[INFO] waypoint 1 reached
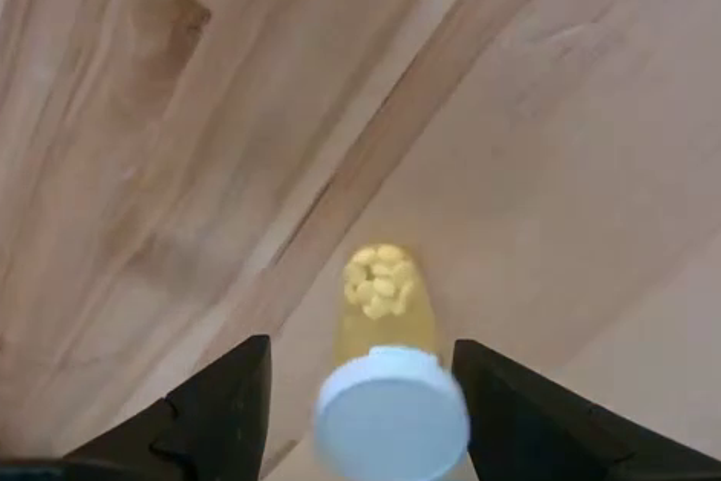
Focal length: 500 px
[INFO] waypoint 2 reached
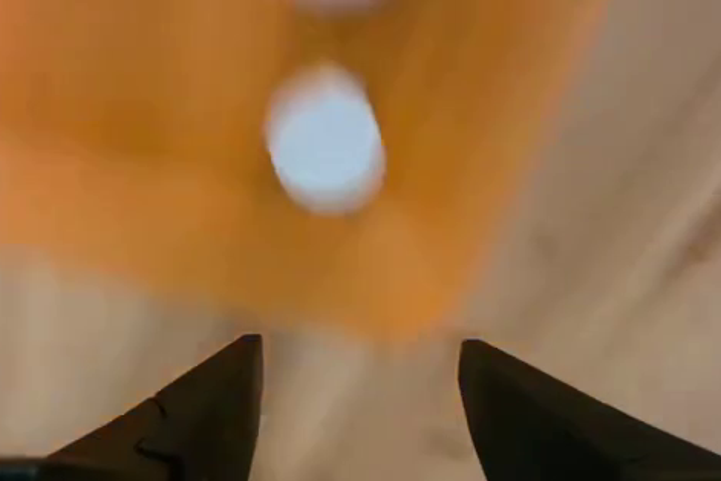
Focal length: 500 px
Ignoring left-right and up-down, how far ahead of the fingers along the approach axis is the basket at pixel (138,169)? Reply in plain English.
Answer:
0.093 meters in the pointing direction.
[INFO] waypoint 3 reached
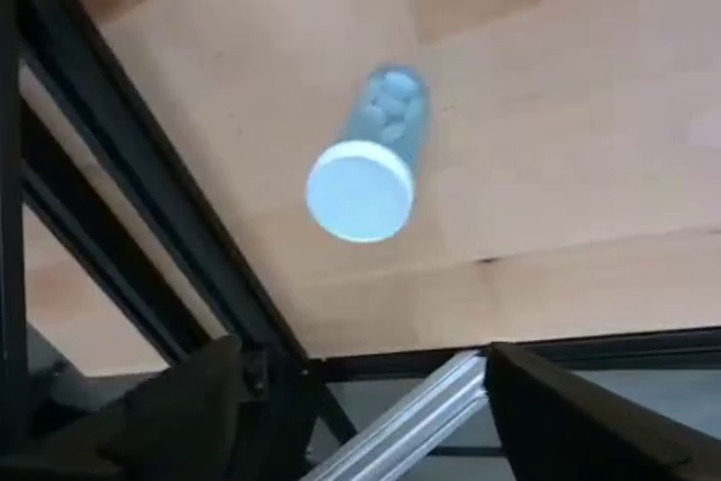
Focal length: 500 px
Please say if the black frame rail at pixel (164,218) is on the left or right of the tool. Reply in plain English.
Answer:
The answer is left.
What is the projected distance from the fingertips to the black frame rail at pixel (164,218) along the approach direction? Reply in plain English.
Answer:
Around 0.107 meters to go.
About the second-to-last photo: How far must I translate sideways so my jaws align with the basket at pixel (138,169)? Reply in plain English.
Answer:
Roughly 0.081 meters to the left.
